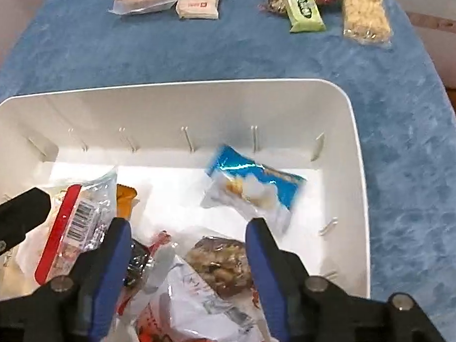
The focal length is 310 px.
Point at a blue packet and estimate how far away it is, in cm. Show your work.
Pixel: (257, 190)
Endpoints: (206, 172), (292, 204)
Size in the image = sqrt((292 - 206)**2 + (204 - 172)**2) = 92 px
True size ~ 7.4 cm
Depth = focal length * true size / size in the image = 310 * 7.4 / 92 = 24.9 cm
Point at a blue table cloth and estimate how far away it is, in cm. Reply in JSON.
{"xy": [425, 212], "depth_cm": 20.2}
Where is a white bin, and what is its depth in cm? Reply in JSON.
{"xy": [292, 125], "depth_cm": 23.2}
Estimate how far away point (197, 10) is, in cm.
38.9
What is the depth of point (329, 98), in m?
0.196
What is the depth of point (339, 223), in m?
0.186
